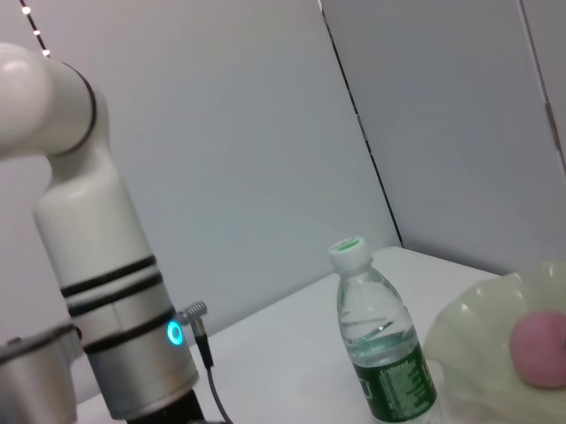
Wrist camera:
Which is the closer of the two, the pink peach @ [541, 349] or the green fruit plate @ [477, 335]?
the pink peach
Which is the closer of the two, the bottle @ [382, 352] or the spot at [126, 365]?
the spot at [126, 365]
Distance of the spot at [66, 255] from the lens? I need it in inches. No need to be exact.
13 inches
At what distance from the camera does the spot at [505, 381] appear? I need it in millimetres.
471 millimetres
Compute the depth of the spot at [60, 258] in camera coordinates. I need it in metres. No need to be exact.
0.34 metres
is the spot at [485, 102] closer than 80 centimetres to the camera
yep
